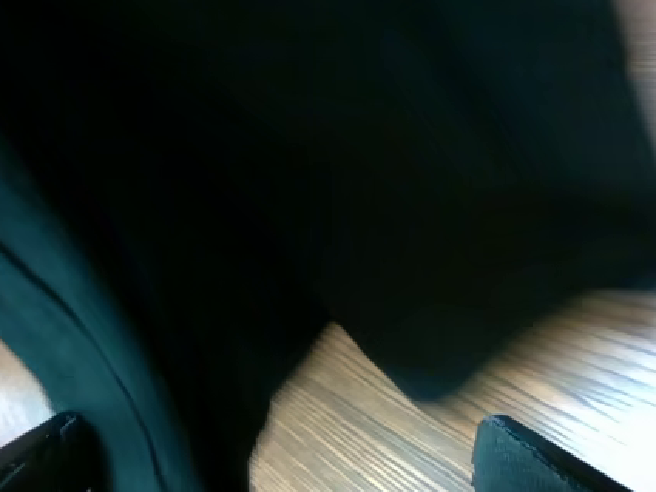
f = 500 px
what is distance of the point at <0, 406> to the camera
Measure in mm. about 558 millimeters
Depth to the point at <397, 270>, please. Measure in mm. about 340 millimeters
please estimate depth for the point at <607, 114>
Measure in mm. about 350 millimeters
